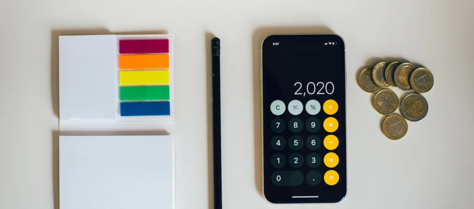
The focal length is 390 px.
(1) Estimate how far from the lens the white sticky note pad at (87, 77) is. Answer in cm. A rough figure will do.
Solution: 34 centimeters
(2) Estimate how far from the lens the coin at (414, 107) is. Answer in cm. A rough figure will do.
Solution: 35 centimeters
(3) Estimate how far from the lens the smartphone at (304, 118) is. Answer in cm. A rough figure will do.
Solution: 35 centimeters
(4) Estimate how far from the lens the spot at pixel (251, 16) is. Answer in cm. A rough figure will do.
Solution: 35 centimeters
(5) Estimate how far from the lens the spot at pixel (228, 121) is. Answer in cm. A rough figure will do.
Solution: 35 centimeters
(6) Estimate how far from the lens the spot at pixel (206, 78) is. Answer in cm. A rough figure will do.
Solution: 35 centimeters
